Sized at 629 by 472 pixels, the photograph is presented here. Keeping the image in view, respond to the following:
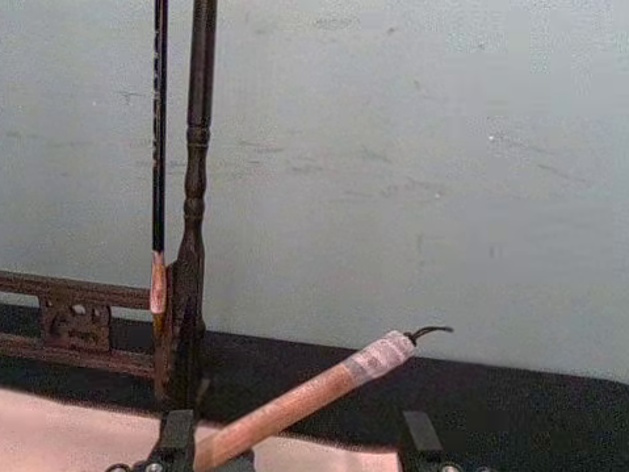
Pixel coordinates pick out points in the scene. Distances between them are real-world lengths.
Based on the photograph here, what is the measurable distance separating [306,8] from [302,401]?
330 mm

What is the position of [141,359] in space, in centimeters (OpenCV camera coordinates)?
(-11.1, 7.9, 32.0)

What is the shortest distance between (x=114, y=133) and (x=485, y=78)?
0.324m

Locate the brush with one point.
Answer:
(290, 401)

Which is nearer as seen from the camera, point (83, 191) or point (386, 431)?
point (386, 431)

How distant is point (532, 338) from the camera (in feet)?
1.609

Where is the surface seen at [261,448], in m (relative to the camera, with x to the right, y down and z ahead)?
(-0.035, 0.142, 0.336)

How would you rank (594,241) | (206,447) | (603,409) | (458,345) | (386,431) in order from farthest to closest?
(458,345), (594,241), (603,409), (386,431), (206,447)

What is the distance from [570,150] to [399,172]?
13.8 centimetres

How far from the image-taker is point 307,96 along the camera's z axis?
0.447 meters

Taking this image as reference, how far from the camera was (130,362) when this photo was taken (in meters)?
0.320

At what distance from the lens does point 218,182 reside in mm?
472

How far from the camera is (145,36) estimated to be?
44.3cm

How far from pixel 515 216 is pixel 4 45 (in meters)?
0.479

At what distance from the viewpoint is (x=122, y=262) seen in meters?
0.500

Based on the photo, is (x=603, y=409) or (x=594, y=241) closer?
(x=603, y=409)

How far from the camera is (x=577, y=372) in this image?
49.7cm

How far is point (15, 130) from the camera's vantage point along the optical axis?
0.473 metres
